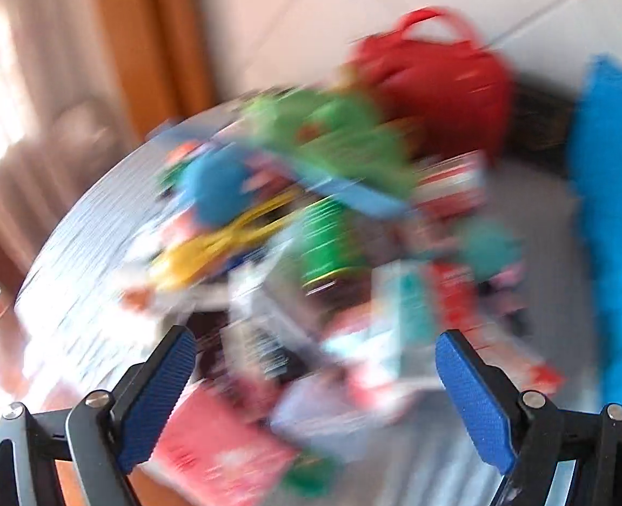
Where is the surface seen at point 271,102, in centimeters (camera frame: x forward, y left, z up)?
(36.2, 4.8, 17.7)

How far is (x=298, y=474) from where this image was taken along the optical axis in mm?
262

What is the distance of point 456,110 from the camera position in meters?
0.472

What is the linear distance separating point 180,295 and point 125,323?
0.094 meters

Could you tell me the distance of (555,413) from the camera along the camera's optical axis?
0.199 feet

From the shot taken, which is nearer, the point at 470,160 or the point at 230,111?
the point at 470,160

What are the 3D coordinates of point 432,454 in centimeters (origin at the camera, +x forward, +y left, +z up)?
(26.3, -11.6, -19.6)

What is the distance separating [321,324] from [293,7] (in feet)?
2.462

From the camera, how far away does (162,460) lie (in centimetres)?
23.2

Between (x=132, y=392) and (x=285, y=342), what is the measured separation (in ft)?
0.773

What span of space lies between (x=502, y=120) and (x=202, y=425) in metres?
0.580

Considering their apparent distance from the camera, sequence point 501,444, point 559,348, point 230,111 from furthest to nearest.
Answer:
point 230,111 → point 559,348 → point 501,444

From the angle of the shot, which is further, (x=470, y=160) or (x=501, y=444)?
(x=470, y=160)

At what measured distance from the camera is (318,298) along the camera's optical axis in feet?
0.988

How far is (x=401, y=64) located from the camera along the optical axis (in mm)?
456

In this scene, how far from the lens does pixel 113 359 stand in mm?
372

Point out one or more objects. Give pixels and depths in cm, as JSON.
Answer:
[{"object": "green can", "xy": [331, 246], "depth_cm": 28.9}, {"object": "pink packet", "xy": [222, 457], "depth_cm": 24.0}, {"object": "grey-clothed table", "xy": [88, 253], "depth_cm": 51.5}]

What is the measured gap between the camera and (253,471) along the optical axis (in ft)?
0.785
